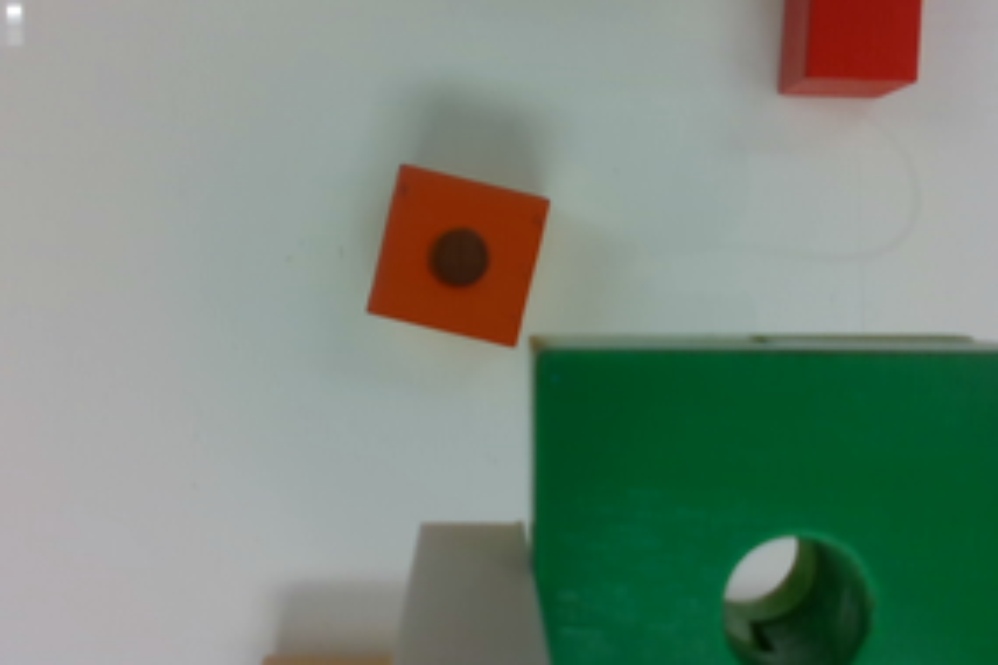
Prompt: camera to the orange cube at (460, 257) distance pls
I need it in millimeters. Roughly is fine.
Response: 261

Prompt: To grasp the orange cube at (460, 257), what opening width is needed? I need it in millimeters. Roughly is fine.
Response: 37

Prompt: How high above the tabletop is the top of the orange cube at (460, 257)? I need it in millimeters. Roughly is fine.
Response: 33

